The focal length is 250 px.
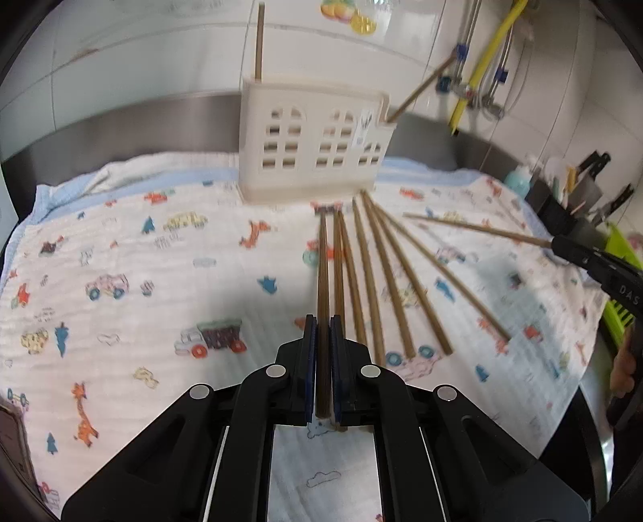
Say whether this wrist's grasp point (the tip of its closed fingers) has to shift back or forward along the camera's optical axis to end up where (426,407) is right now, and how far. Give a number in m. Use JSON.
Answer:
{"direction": "back", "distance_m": 0.066}

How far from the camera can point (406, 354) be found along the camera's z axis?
18.1 centimetres

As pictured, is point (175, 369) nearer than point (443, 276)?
Yes

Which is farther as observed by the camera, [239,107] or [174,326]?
[239,107]

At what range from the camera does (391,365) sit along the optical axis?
17.3 centimetres

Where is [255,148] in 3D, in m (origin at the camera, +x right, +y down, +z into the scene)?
(-0.070, -0.113, 0.227)

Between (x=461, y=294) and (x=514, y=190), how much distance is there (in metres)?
0.410

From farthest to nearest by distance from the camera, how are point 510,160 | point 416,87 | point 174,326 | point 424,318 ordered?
point 510,160
point 416,87
point 424,318
point 174,326

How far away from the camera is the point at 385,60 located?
0.317 m

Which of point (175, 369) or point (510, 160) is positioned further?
point (510, 160)

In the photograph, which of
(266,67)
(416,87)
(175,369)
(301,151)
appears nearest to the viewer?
(175,369)

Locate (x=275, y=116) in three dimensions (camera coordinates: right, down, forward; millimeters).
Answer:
(-47, -138, 207)

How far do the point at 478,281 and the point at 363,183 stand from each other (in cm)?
20.1

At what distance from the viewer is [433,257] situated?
268mm

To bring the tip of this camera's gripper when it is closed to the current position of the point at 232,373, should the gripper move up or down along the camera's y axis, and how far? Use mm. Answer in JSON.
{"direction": "down", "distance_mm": 42}

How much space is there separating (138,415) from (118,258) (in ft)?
0.502

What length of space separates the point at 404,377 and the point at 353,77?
0.427 meters

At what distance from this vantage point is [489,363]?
18.3cm

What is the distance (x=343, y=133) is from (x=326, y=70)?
0.170m

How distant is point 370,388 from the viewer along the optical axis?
0.073 metres

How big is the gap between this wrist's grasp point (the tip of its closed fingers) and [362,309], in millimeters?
82

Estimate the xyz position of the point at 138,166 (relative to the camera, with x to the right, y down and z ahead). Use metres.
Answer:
(-0.259, -0.130, 0.254)

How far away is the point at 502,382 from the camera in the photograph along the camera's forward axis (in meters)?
0.170

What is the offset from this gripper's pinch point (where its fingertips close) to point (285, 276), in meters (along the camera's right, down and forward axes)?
(-0.033, -0.020, 0.083)

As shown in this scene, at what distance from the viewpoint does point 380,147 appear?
0.976 feet

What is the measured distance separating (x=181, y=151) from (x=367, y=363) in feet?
1.194

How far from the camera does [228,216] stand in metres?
0.253
